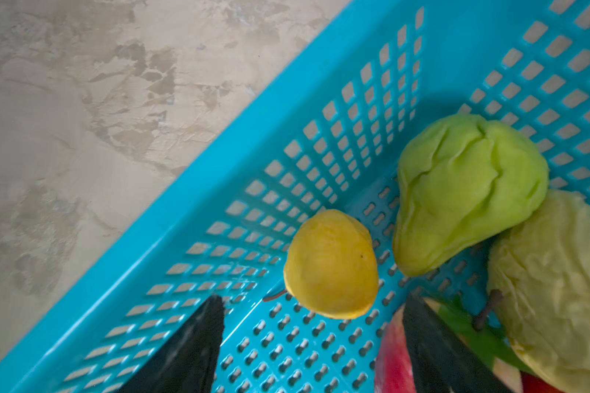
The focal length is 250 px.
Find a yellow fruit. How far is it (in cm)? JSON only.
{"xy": [331, 277], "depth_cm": 12.1}
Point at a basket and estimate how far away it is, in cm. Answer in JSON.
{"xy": [528, 39], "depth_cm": 11.6}
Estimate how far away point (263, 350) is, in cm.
16.5
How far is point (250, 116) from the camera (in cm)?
8.7
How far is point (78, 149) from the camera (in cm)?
23.0
